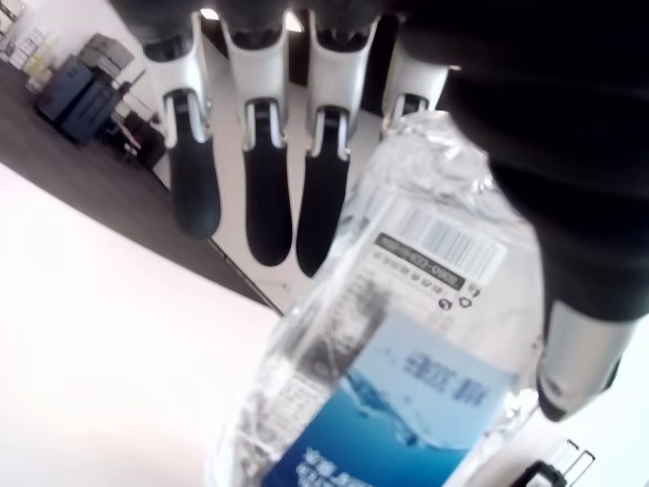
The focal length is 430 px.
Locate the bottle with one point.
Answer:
(407, 376)

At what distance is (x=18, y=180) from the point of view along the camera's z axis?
436mm

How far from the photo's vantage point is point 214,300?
0.747 m
